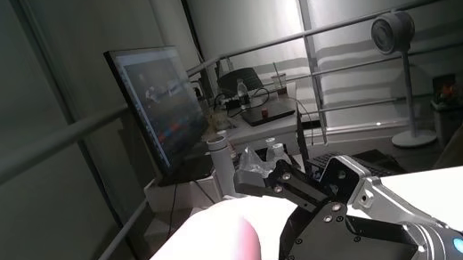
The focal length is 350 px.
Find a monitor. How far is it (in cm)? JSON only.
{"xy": [151, 78], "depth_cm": 109.8}
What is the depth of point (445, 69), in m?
2.643
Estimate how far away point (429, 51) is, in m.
2.623
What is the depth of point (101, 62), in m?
1.517
